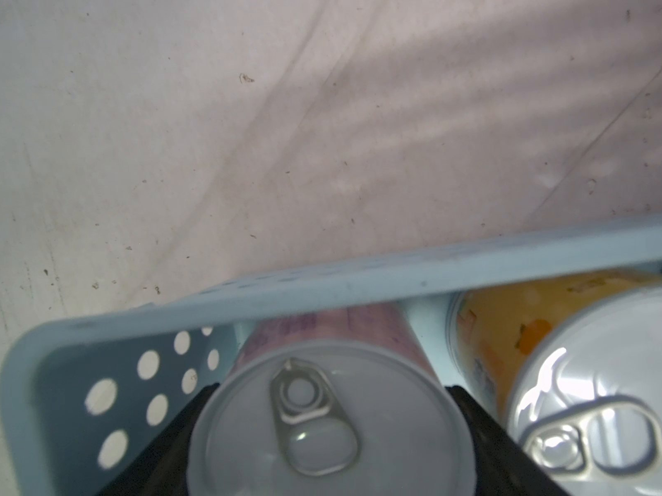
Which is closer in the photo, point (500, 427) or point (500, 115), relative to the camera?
point (500, 427)

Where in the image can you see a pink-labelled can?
[324,330]

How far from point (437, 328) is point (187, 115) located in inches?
6.08

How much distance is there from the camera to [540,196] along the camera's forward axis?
120 millimetres

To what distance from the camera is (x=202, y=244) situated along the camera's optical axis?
0.474ft

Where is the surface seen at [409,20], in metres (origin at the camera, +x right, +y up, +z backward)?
(0.034, 0.093, -0.120)

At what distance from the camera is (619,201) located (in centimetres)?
11.6

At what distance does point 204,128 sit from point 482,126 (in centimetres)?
13.0

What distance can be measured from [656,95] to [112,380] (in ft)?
0.719

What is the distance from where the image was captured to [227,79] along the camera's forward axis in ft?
0.436

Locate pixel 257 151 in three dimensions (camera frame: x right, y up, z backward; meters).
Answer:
(-0.036, 0.044, -0.135)

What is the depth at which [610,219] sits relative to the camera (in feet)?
0.386

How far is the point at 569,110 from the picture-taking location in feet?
0.378

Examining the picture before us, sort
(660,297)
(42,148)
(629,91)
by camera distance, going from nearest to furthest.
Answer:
(660,297), (629,91), (42,148)

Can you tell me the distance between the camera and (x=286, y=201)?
5.34 inches

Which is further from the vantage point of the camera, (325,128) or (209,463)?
(325,128)

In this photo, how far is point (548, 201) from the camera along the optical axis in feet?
0.393

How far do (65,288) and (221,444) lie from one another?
0.154 m
